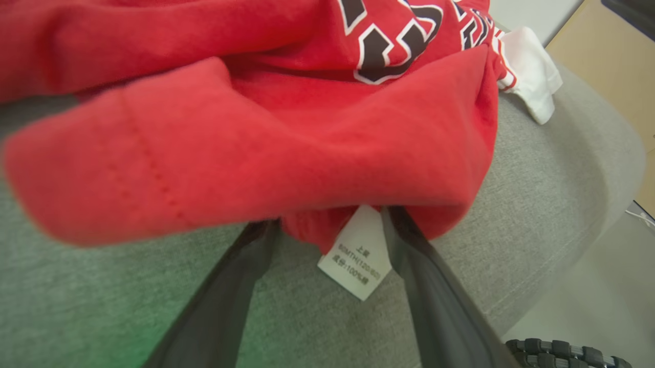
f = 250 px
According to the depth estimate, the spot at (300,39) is 0.11 metres from the camera.
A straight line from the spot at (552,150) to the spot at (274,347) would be 0.26 metres long.
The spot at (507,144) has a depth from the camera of 0.18 metres.
